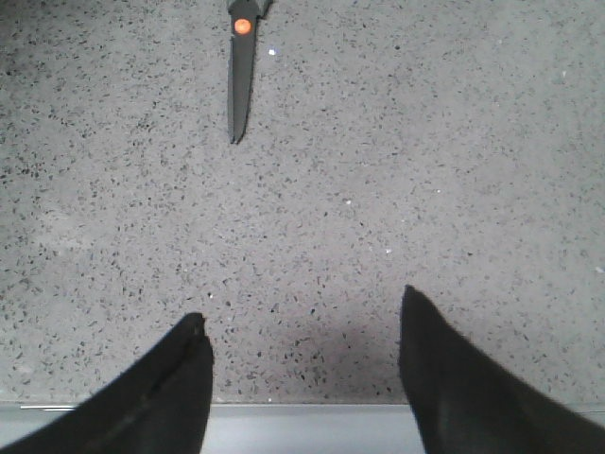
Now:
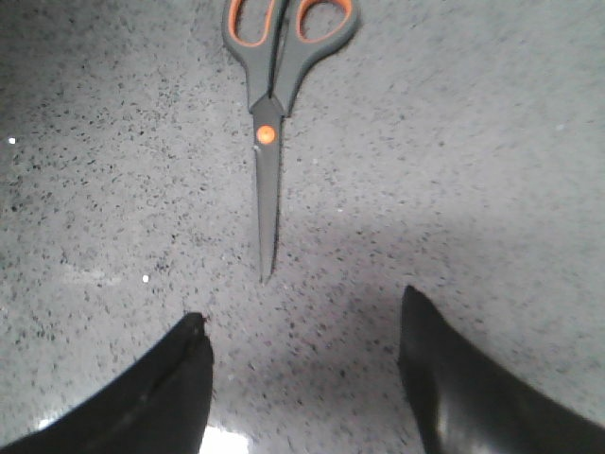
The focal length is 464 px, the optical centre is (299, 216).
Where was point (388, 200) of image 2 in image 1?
[350, 86]
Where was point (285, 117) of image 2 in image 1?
[261, 18]
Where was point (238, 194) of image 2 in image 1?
[216, 73]
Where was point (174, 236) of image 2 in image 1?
[155, 102]
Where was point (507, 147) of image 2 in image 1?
[453, 53]
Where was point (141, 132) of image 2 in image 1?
[130, 21]
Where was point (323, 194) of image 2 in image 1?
[292, 78]
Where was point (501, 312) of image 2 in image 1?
[449, 177]
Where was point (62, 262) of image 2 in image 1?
[51, 115]
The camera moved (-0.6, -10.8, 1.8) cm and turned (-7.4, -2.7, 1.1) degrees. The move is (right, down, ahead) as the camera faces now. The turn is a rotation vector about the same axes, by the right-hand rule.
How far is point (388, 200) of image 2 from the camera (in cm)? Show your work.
Same point in image 1: (350, 86)
Lens distortion: small
Corrected for the turn = (350, 86) rotated by (7.4, 2.7, -1.1) degrees = (372, 16)
Shift in y = 16 - 200 = -184 px
Pixels from centre = 16 - 216 = -200 px
Depth = (focal length × move down - pixels from centre × move ahead) / shift = (464 × (-10.8) - (-200) × 1.8) / (-184) = (-5011.2 - (-360)) / (-184) = -4651.2 / (-184) = 25.3 cm
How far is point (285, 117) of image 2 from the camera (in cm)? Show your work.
Same point in image 1: (261, 18)
Lens distortion: small
Corrected for the turn = (261, 18) rotated by (7.4, 2.7, -1.1) degrees = (277, -56)
Shift in y = -56 - 117 = -173 px
Pixels from centre = -56 - 216 = -272 px
Depth = (focal length × move down - pixels from centre × move ahead) / shift = (464 × (-10.8) - (-272) × 1.8) / (-173) = (-5011.2 - (-489.6)) / (-173) = -4521.6 / (-173) = 26.1 cm
